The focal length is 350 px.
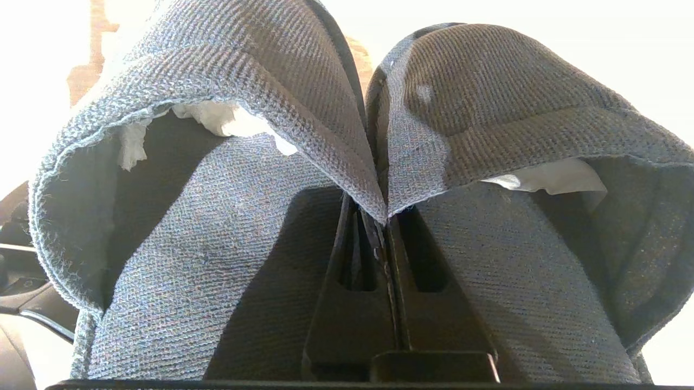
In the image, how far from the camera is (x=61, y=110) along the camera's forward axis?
16.76 inches

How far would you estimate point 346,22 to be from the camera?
1.213ft
